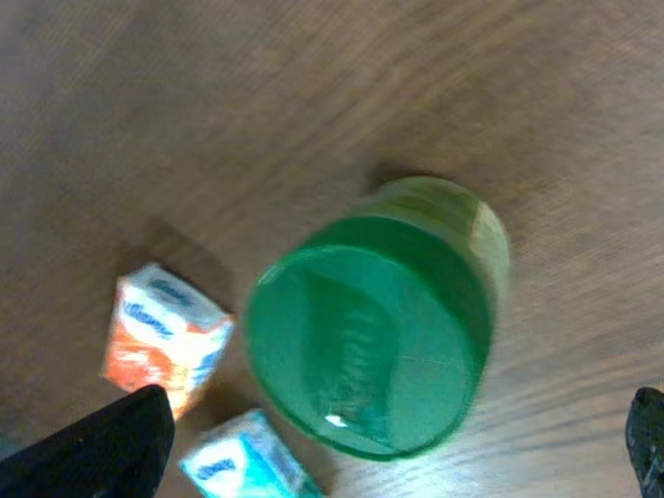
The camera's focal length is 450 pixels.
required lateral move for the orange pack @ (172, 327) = left
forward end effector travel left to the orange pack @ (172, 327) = 11 cm
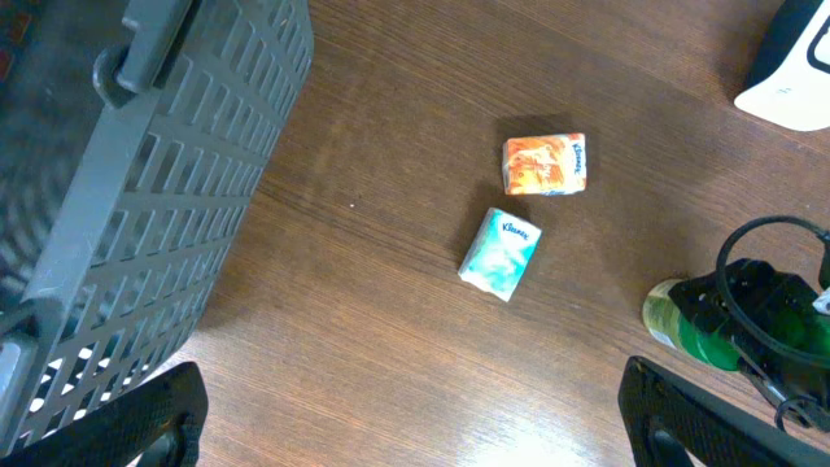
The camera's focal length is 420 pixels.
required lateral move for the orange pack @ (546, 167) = right
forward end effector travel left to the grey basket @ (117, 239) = 10 cm
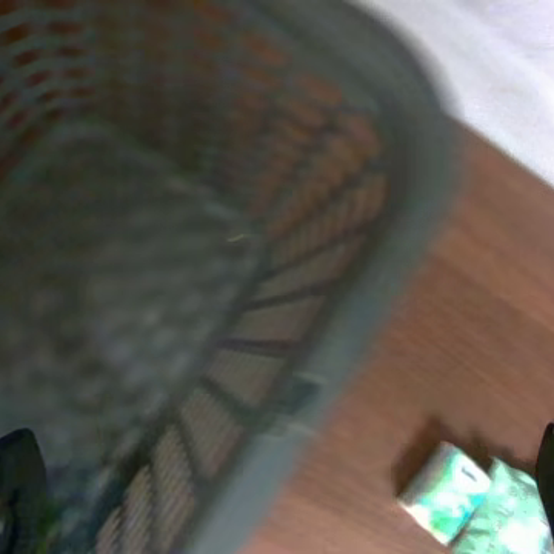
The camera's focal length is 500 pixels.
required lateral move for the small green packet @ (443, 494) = right
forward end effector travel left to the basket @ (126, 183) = 36 cm
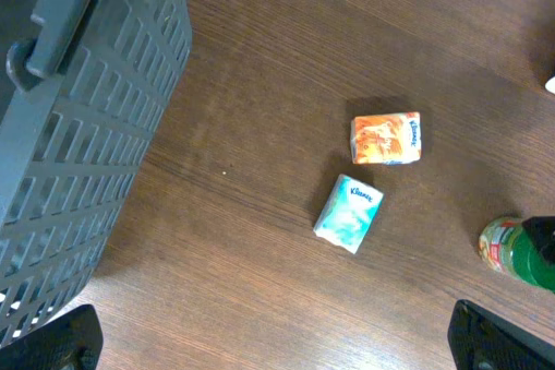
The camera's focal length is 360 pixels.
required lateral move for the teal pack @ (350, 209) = right
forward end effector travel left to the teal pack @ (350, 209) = 28 cm
